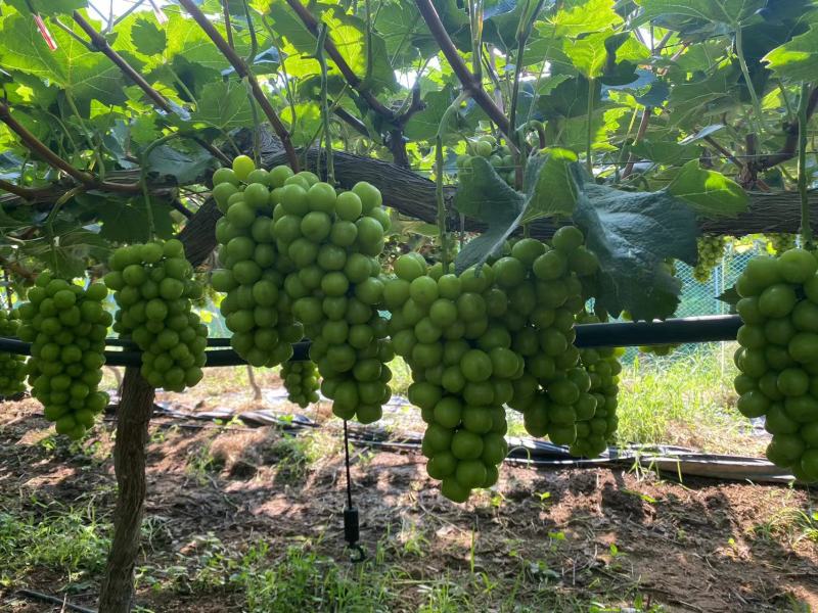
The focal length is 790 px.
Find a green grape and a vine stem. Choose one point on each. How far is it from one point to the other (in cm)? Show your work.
Green grape: pixel (336, 289), depth ≈ 64.6 cm
Vine stem: pixel (439, 176), depth ≈ 63.3 cm
Difference across the image ≈ 12.2 cm
Depth difference = 64.6 − 63.3 = 1.3 cm
Straight-line distance = √(difference across the image² + depth difference²) = √(12.2² + 1.3²) = 12.3 cm
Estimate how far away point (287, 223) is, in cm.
65.4
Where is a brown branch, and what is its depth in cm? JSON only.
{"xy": [138, 80], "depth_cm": 93.5}
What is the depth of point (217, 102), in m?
0.88
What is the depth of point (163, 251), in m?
0.91
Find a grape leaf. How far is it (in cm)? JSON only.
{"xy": [636, 247], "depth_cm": 56.2}
